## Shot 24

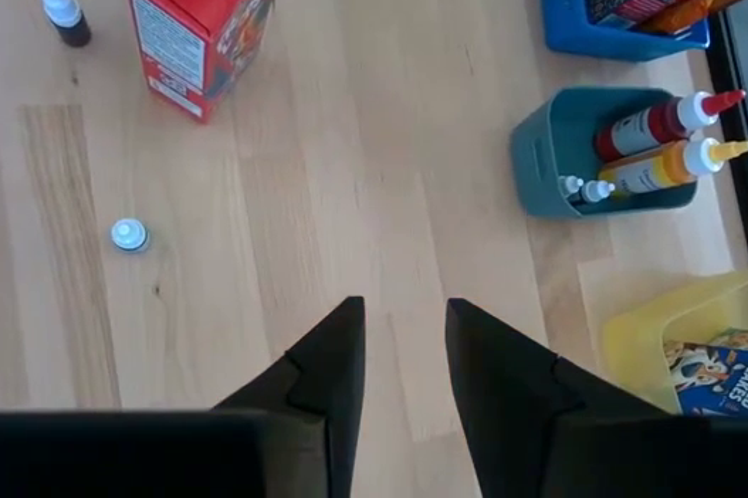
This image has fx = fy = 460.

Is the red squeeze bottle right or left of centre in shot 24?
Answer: right
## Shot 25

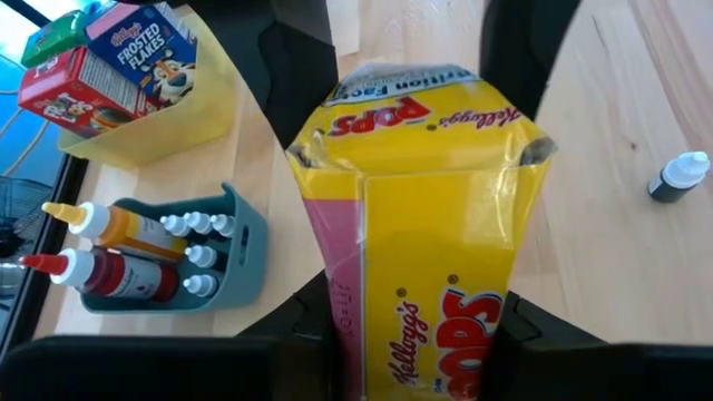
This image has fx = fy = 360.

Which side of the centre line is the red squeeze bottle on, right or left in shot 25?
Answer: left
